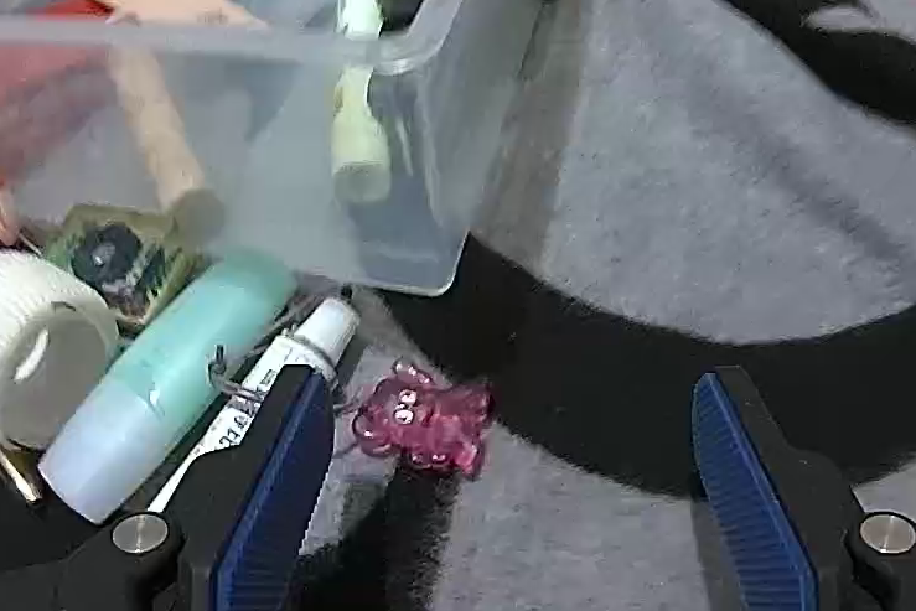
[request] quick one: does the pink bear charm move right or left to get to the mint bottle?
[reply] Left
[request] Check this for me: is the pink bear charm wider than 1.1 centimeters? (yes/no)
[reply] Yes
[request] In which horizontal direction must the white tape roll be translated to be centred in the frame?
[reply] Right
